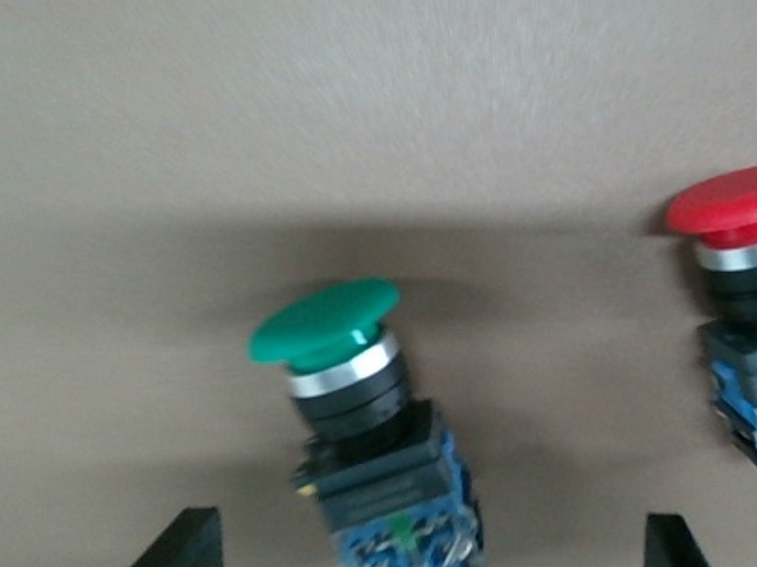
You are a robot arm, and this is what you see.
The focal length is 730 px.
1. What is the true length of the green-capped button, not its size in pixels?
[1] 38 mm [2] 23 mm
1
